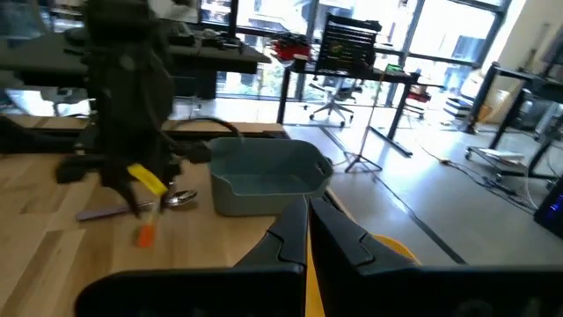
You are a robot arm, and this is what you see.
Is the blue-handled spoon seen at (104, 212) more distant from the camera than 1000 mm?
No
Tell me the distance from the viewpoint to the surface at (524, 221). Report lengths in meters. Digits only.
2.216
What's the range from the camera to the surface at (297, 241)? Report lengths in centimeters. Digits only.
6.8
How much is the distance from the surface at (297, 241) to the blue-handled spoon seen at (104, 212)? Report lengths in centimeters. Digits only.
44.5
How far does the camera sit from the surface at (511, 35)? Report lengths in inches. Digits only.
157.0
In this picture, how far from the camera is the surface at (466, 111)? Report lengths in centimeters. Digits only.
413.5
